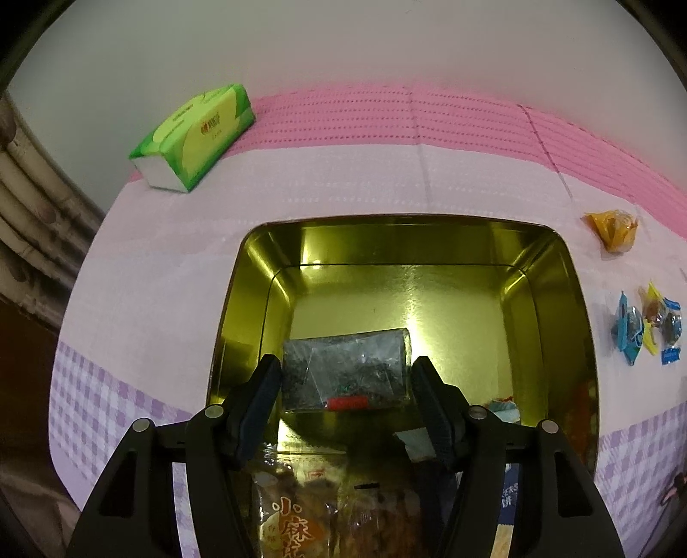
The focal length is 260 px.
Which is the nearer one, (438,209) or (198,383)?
(198,383)

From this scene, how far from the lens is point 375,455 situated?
114mm

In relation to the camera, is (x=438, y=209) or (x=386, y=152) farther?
(x=386, y=152)

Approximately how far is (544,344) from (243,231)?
225 mm

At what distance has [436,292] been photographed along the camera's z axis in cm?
15.2

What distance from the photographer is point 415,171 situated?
197mm

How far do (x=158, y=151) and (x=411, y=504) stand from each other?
0.323m

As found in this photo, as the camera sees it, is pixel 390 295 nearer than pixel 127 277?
Yes

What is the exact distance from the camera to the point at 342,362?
11.6 cm

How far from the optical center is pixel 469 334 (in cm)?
14.0

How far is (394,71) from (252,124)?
0.194m

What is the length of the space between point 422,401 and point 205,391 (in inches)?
5.10

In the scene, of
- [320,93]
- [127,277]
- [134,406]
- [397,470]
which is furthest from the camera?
[320,93]

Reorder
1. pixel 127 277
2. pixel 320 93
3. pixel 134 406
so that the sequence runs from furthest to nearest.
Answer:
pixel 320 93 > pixel 127 277 > pixel 134 406

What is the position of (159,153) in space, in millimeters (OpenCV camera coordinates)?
(-176, -131, 180)

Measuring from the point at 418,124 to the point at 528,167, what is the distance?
11.9 centimetres

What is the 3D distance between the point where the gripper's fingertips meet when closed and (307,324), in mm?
35

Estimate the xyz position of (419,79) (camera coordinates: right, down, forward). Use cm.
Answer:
(9.6, -27.2, 24.9)

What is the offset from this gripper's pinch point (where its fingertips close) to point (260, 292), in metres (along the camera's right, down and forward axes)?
(-0.047, -0.034, 0.013)

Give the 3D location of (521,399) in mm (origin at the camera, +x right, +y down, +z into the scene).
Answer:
(103, 63, 119)

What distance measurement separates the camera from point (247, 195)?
209mm

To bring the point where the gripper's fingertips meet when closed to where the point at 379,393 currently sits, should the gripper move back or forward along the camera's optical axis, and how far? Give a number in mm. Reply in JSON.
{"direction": "back", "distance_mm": 23}

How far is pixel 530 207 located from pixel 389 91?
0.223 metres

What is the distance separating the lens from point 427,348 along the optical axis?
0.140 meters

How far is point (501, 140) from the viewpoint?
0.675ft

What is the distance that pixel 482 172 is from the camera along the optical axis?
18.9 cm

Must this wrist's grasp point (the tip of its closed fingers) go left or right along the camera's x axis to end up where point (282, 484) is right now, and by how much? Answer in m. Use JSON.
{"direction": "left", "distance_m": 0.031}
